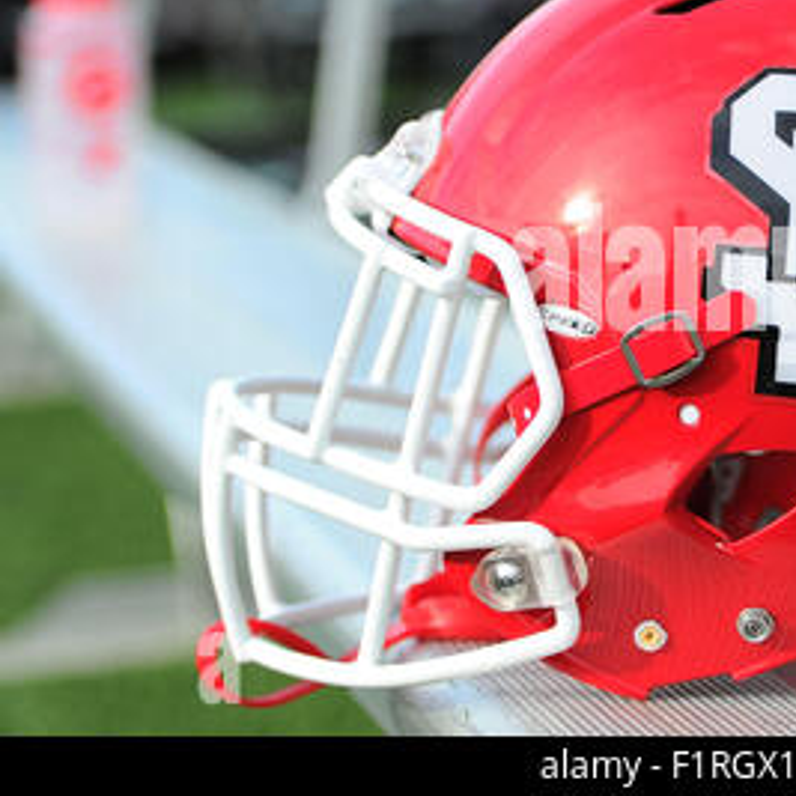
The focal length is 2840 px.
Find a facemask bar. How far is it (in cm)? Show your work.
Location: (412, 445)
Endpoints: (353, 684), (436, 117)
Apparent size = sqrt((436 - 353)^2 + (684 - 117)^2) = 573 px
True size: about 20.4 cm
Depth = focal length * true size / apparent size = 2840 * 20.4 / 573 = 101.1 cm
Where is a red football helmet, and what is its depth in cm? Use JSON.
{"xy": [714, 344], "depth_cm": 99.3}
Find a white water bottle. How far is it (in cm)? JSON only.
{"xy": [81, 99], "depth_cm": 217.0}
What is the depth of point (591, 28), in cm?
103.2
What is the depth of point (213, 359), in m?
1.563
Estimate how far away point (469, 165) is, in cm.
102.6
